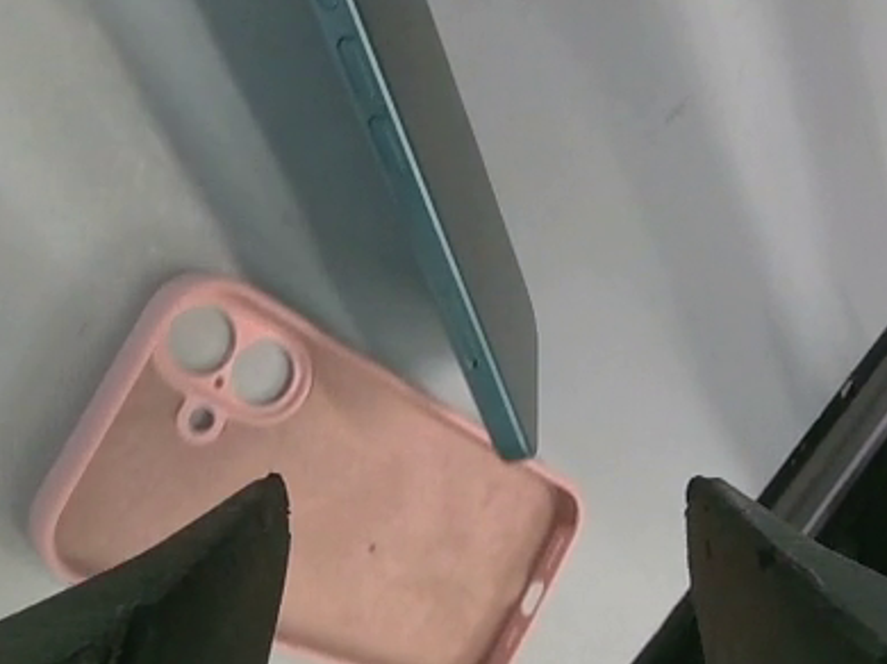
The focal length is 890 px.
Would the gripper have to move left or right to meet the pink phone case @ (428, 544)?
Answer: Left
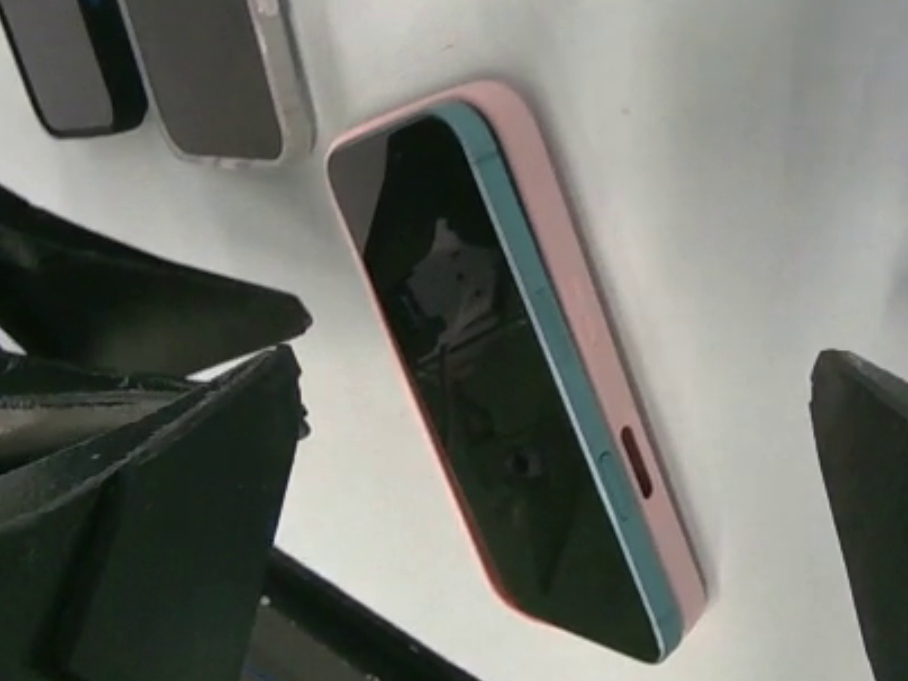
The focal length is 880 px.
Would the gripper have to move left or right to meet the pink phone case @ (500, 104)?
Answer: Left
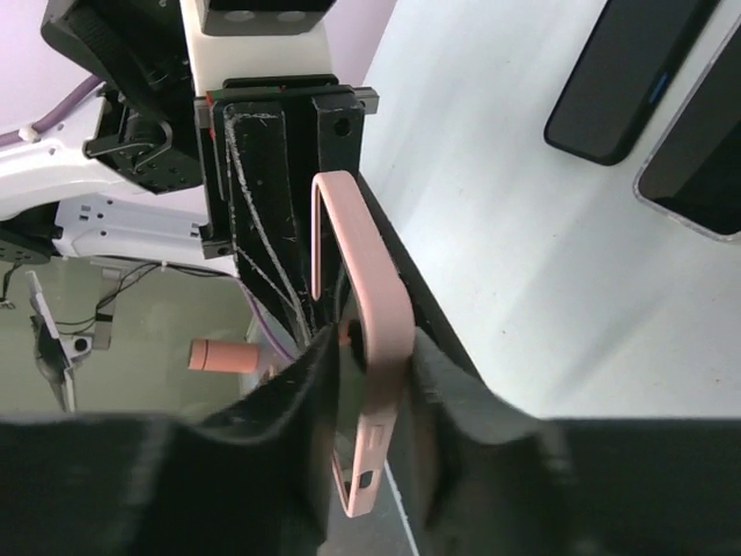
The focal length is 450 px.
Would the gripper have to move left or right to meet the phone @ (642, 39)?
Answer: Right
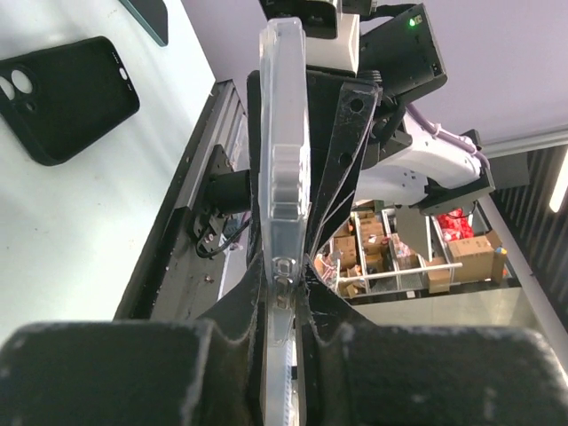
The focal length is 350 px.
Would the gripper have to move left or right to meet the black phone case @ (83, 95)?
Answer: Left
